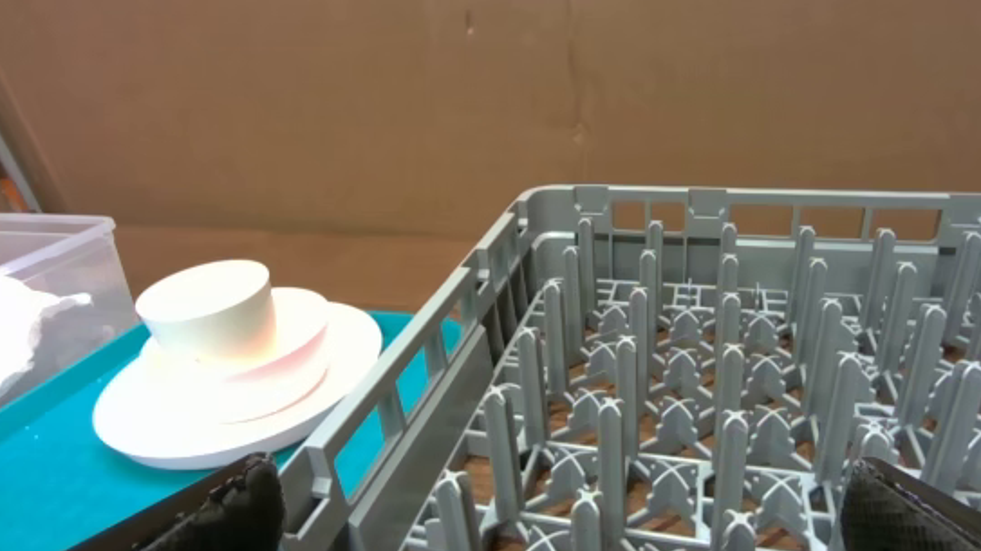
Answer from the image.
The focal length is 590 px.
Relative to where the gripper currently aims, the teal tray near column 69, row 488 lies 12 inches left and 8 inches down.
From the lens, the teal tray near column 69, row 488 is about 14 inches away.
